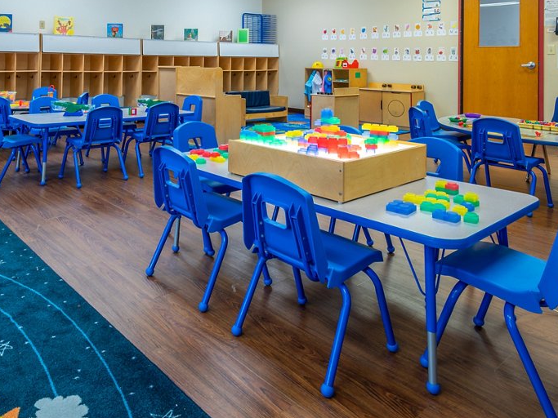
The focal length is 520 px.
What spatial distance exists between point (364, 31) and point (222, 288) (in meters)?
7.60

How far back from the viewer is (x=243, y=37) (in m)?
10.2

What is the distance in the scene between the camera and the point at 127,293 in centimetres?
275

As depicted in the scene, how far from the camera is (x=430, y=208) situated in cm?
213

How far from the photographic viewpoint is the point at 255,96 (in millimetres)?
9622

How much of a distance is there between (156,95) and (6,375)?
7.38 meters

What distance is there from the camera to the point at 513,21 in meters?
7.68

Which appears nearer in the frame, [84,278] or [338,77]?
[84,278]

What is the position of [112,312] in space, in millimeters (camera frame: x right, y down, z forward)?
(-821, 503, 2526)

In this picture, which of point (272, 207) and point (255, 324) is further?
point (272, 207)

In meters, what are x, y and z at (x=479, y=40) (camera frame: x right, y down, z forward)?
(2.94, -2.53, 8.03)

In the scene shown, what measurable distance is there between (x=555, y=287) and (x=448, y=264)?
1.22 feet

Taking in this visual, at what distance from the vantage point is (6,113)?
209 inches

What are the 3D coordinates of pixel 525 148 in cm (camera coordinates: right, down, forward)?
(350, -89, 799)

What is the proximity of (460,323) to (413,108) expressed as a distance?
3122 mm

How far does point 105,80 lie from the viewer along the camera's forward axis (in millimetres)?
8633

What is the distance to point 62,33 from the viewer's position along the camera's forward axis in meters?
7.74

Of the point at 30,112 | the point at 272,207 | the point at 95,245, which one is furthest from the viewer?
the point at 30,112

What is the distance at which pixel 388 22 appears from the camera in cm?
897

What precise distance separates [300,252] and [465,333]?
3.23ft

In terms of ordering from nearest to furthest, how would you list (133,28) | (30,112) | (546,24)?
(30,112)
(546,24)
(133,28)

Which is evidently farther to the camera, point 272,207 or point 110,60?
point 110,60

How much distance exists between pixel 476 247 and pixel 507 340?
18.0 inches
